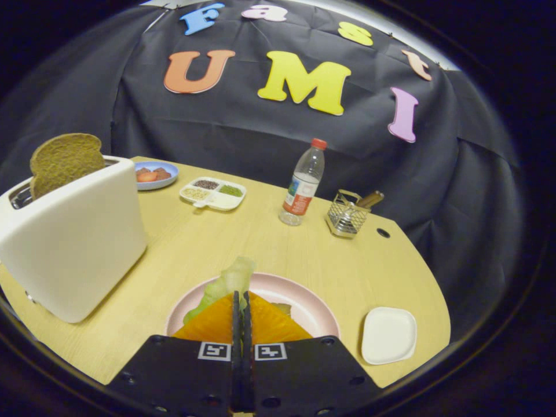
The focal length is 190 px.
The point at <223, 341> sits 6.8 cm from the camera.
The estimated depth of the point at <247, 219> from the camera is 42.3 cm.
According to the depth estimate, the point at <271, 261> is 31.6 cm from the camera.
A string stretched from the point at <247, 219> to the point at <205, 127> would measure 54.6 cm.
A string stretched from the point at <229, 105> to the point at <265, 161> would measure 32.5 cm.
